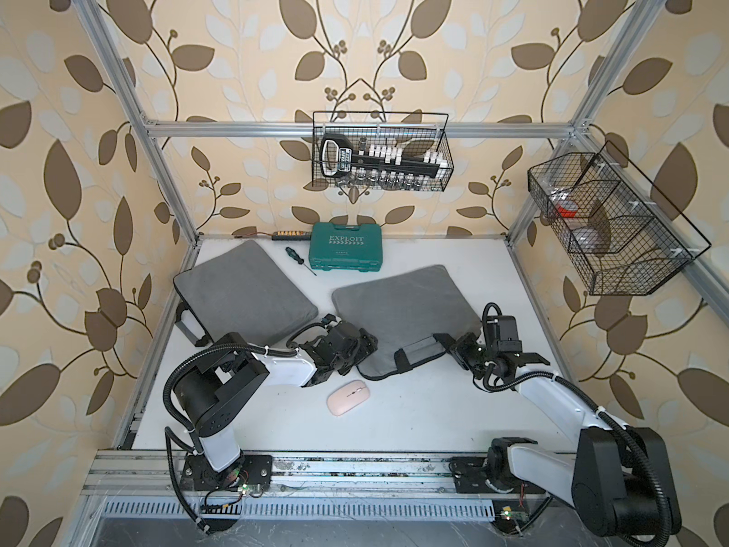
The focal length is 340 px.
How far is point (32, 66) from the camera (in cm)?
61.8
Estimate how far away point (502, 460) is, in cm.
66.9
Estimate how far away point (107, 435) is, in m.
0.825
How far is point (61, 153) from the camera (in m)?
0.687
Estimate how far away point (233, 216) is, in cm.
118.9
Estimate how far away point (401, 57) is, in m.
0.815
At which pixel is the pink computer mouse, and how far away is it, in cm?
(347, 394), 85.2 cm
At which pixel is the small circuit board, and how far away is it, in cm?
(506, 511), 71.2 cm
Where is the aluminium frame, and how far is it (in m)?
(96, 474), 0.768 m
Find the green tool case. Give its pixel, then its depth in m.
(335, 247), 1.152 m
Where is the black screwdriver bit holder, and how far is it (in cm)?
(278, 234), 122.3 cm
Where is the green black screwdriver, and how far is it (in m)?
(289, 250), 1.175 m
